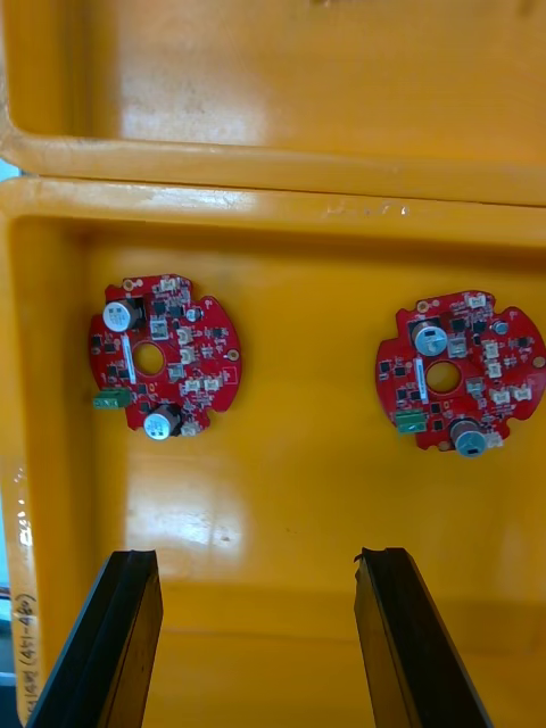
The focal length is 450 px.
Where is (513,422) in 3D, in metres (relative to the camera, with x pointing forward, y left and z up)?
(0.264, -0.150, -0.041)

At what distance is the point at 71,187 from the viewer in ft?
0.59

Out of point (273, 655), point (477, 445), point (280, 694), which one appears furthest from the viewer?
point (273, 655)

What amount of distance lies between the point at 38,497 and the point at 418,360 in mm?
215

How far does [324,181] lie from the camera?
176mm

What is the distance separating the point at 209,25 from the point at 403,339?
0.19 metres

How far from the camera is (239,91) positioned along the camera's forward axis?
0.23 m

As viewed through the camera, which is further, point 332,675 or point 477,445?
point 332,675

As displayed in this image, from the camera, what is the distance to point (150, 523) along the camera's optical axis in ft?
0.95

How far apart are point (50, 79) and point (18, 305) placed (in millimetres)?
102

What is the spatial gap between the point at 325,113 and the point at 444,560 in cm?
27.9

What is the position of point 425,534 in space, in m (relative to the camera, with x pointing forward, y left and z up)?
(0.285, -0.105, -0.116)

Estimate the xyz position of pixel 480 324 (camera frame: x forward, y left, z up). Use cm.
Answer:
(23.9, -11.7, 1.5)

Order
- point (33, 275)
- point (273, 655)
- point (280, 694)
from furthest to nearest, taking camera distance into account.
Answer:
point (273, 655) > point (280, 694) > point (33, 275)

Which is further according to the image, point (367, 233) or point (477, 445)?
point (477, 445)

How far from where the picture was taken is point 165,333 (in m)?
0.25

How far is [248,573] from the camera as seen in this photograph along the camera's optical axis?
296 mm

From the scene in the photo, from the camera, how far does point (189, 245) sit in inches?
9.66

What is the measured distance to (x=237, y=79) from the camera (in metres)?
0.22

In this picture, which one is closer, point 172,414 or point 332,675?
point 172,414

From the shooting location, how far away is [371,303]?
250 mm

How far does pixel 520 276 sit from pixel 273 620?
0.27 meters

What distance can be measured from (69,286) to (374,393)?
18.1 centimetres
